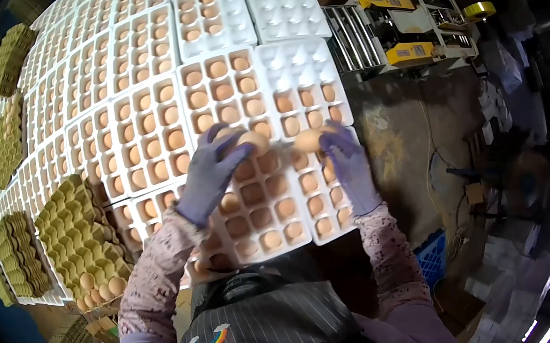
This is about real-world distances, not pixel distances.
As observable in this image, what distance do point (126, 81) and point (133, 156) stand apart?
7.61 inches

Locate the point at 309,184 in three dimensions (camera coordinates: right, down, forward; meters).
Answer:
(0.082, 0.031, 0.501)

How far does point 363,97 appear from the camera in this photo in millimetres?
1387

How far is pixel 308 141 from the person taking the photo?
33.6cm

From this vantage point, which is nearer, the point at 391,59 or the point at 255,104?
the point at 255,104

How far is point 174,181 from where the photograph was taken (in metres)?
0.420

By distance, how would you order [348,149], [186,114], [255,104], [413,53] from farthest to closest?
1. [413,53]
2. [255,104]
3. [186,114]
4. [348,149]

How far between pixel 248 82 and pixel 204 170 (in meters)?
0.288

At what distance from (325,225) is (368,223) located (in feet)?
0.654

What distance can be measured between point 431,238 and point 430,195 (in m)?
0.447

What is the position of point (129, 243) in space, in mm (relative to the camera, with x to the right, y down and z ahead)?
(-364, 178, 421)

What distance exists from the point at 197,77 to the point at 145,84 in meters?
0.128

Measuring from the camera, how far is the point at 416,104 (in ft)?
5.020

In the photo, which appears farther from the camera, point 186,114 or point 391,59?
point 391,59

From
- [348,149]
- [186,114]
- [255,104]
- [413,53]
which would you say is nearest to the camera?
[348,149]

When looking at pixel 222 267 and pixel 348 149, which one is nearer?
pixel 348 149

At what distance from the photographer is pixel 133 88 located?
39.4 cm

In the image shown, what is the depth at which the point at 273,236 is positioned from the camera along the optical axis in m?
0.483

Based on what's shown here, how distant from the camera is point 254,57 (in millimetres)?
441

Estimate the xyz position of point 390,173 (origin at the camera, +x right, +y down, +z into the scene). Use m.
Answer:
(0.866, 0.011, 1.453)

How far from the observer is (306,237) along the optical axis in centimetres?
48.1

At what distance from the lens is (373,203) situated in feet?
1.028

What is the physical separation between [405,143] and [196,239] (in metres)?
1.721
